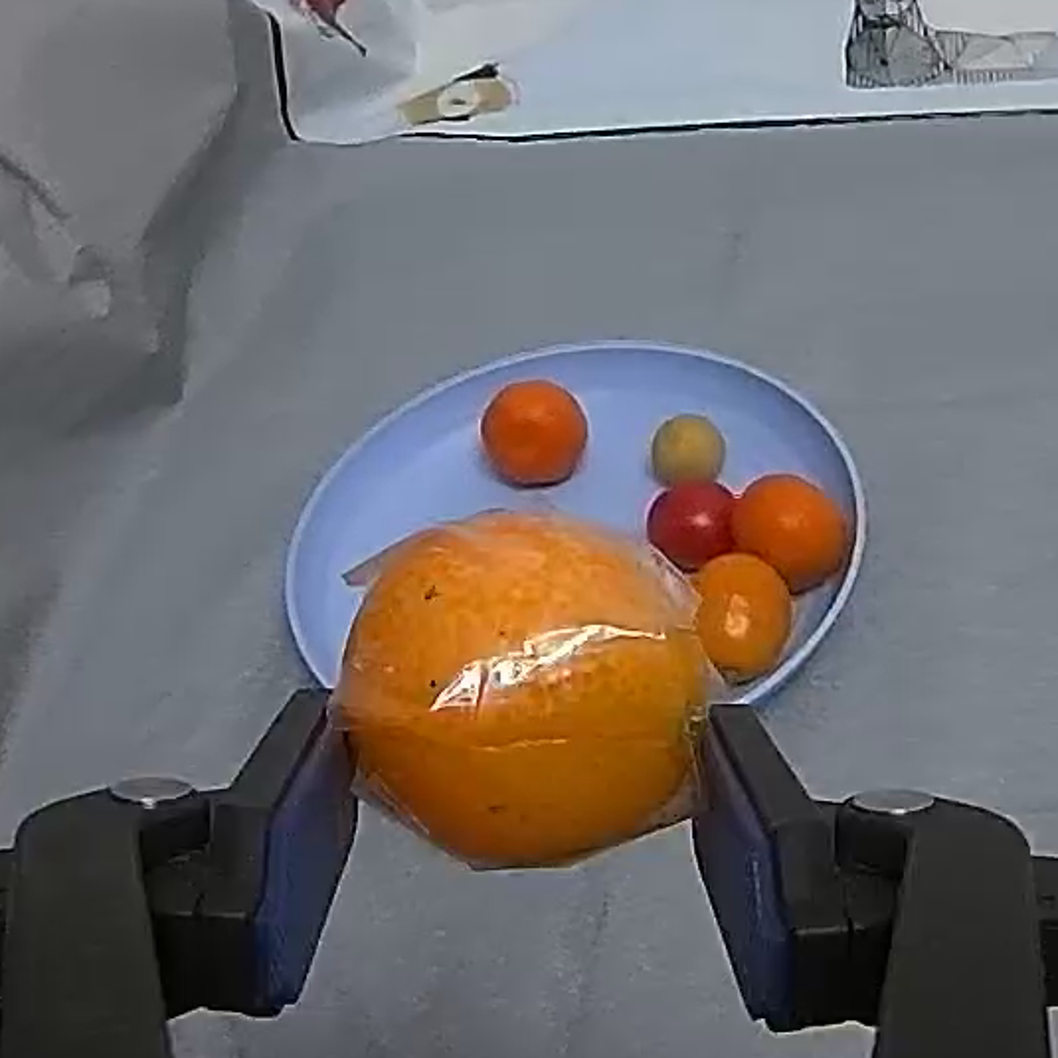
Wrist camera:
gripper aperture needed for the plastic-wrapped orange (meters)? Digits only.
0.034
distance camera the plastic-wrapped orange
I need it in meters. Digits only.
0.126
